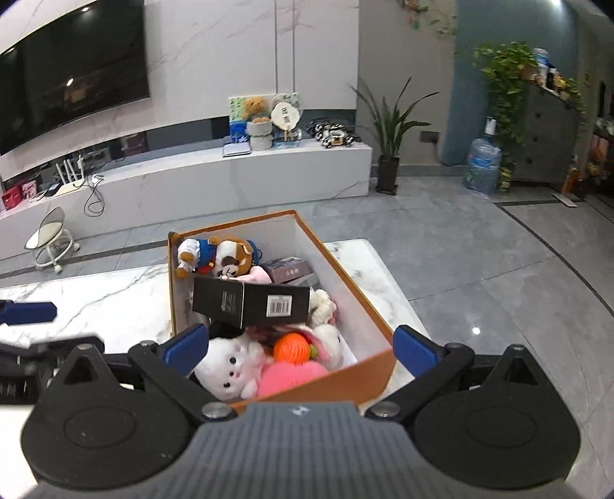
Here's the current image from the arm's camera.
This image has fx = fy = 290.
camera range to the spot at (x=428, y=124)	1.32 m
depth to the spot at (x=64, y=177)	1.28 m
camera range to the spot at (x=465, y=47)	1.43 m
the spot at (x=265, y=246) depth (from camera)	0.49 m
